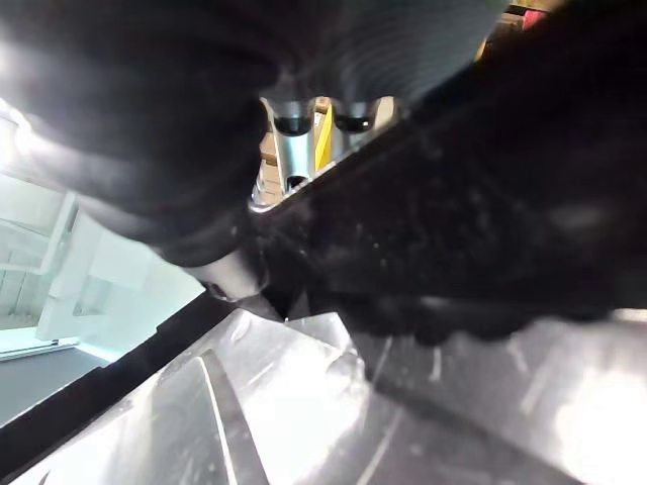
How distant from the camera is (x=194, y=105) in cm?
5.6

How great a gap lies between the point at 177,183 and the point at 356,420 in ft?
0.343

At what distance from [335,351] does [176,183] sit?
0.096 meters

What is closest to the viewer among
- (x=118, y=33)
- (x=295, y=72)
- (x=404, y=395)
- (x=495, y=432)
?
(x=118, y=33)

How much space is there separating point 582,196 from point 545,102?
23 millimetres

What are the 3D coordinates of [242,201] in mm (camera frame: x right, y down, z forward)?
(-17, -15, 83)

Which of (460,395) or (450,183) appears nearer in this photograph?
(450,183)

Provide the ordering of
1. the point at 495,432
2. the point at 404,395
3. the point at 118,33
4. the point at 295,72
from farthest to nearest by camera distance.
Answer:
the point at 404,395 > the point at 495,432 > the point at 295,72 > the point at 118,33

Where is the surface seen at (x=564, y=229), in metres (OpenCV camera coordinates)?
(0.056, -0.006, 0.070)

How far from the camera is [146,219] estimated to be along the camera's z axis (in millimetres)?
72

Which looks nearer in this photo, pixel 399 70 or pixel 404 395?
pixel 399 70

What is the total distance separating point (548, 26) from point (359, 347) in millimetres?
106

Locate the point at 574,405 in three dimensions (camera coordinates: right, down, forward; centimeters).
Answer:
(6.2, 3.5, 7.4)

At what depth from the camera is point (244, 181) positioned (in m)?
0.077

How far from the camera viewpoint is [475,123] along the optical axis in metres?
0.067

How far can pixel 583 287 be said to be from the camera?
0.073m

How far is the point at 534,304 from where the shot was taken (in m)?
0.085

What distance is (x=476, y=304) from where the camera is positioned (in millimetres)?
95

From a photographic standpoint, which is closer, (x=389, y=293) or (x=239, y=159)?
(x=239, y=159)

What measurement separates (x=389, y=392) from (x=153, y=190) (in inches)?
4.09

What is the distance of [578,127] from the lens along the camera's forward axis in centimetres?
6.5

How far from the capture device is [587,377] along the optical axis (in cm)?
7.2
